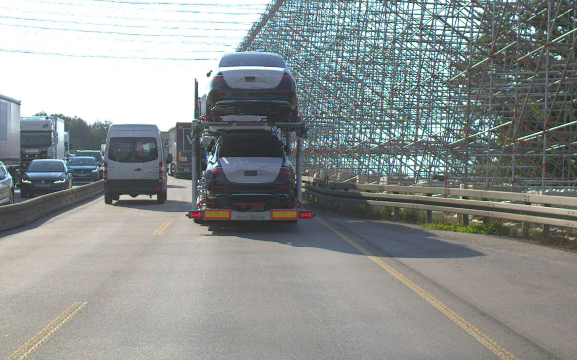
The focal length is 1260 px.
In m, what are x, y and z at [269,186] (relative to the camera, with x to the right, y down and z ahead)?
(-0.41, 0.14, 26.86)

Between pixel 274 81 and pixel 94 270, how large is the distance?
898cm

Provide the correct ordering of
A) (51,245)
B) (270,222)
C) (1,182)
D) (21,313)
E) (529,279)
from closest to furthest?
(21,313) → (529,279) → (51,245) → (270,222) → (1,182)

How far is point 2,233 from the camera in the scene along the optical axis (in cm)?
2456

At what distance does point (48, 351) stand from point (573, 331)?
4.59 m

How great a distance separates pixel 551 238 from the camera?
75.7 ft

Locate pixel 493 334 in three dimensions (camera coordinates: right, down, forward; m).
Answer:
(1.79, 1.34, 11.00)

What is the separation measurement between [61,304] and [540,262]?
8.23 m

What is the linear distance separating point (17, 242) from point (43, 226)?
5.22 m

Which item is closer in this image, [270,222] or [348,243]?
[348,243]

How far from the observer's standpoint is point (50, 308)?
12.7 m

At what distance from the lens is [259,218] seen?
2530 cm

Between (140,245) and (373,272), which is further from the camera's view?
(140,245)

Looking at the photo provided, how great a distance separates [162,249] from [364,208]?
1558 centimetres

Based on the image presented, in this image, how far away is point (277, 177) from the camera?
25.2 meters

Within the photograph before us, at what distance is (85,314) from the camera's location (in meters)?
12.3

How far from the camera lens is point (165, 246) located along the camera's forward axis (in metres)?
21.8

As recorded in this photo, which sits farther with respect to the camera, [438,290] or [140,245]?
[140,245]

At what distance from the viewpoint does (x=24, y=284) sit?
14911mm

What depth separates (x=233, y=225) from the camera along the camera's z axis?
1124 inches

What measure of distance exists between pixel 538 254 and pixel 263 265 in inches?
194

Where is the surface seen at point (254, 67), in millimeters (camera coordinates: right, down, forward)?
(-693, -2250, 25269)

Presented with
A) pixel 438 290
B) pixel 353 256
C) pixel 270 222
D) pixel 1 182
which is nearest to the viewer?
pixel 438 290
